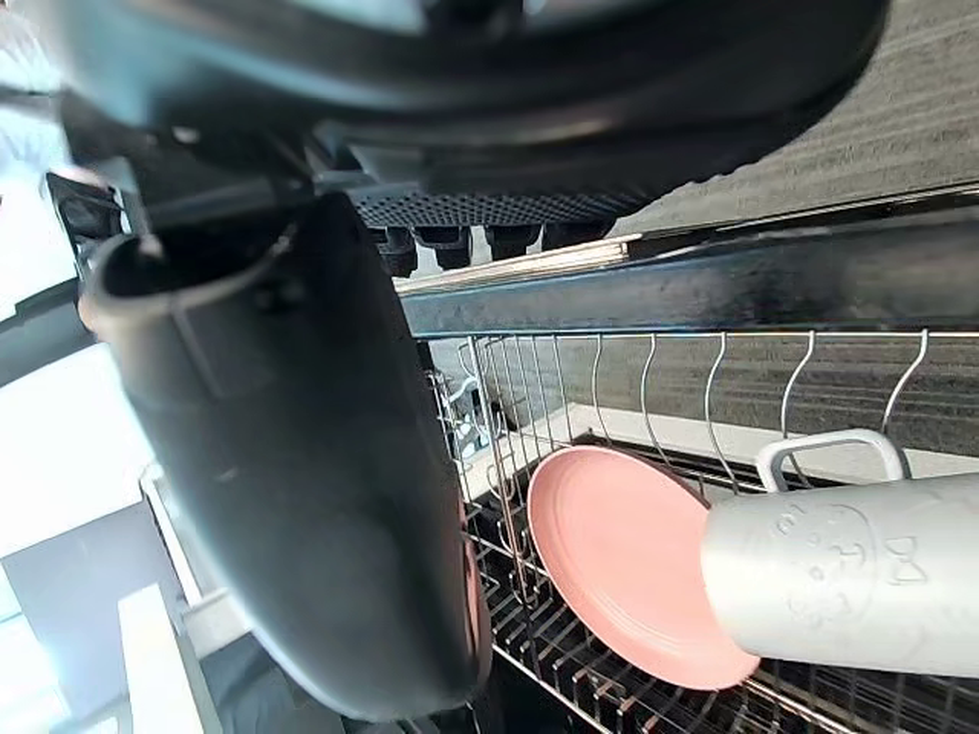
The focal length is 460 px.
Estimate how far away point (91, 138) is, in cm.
4.7
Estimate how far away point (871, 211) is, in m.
0.101
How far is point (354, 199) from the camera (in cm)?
6.4
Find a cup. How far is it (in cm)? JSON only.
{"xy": [858, 577], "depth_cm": 16.3}
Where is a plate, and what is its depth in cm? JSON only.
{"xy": [617, 526], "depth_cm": 36.6}
